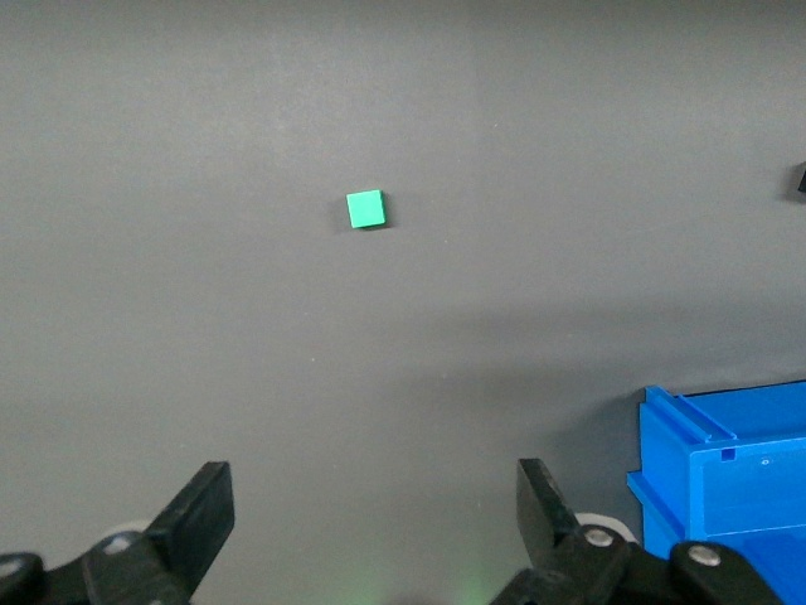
how should the end effector move to reach the green cube, relative to itself
[a] right: 3 cm; down: 14 cm; forward: 37 cm [b] left: 3 cm; down: 14 cm; forward: 37 cm [c] right: 3 cm; up: 14 cm; forward: 37 cm [d] left: 3 cm; up: 14 cm; forward: 37 cm
d
